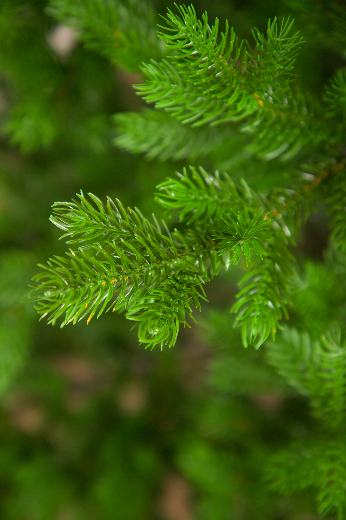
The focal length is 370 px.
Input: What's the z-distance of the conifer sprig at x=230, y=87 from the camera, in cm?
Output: 22.9
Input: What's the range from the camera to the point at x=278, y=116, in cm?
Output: 25.2
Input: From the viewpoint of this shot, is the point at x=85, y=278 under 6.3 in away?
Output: nope
